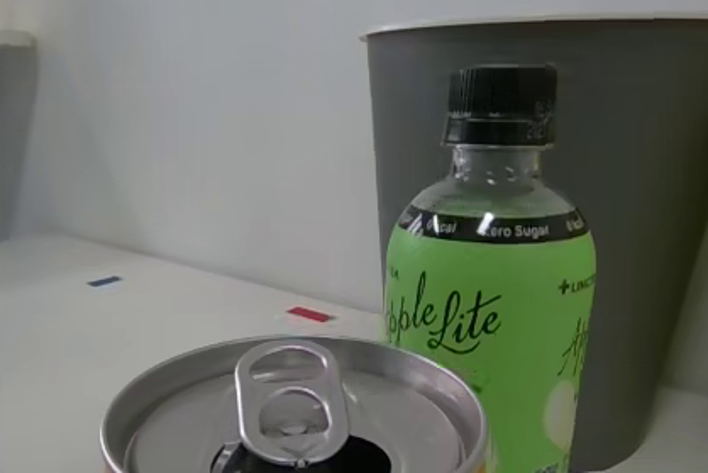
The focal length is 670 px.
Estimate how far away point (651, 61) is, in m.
0.274
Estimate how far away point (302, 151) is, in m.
0.634
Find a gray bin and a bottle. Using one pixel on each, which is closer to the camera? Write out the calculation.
Gray bin: pixel (632, 119), depth ≈ 28.5 cm
Bottle: pixel (492, 273), depth ≈ 17.9 cm
Depths: 17.9 < 28.5
Answer: bottle
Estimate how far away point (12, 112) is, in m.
0.938
